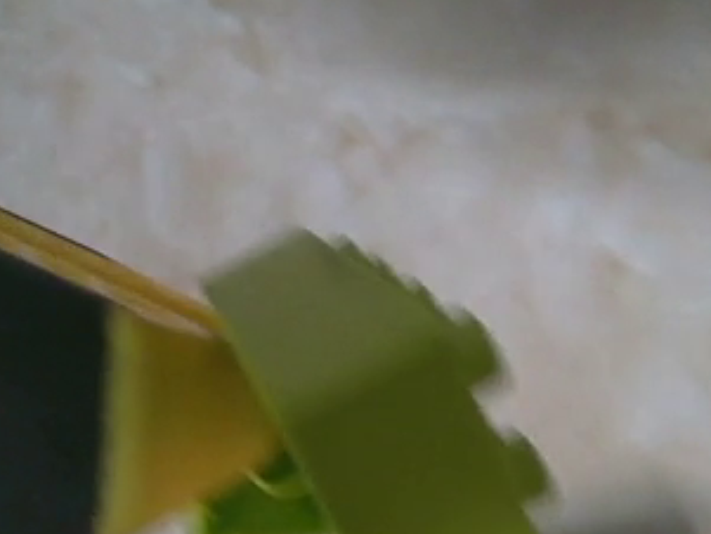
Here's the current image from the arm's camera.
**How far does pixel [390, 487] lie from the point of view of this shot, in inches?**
Approximately 4.0 inches

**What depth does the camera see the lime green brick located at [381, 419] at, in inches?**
Approximately 3.9 inches

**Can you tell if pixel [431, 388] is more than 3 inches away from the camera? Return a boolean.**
True

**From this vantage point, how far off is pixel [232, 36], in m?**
Approximately 0.359 meters

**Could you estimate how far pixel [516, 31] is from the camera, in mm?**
Approximately 263 millimeters

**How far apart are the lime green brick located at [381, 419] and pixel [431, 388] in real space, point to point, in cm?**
Approximately 0.6 centimeters

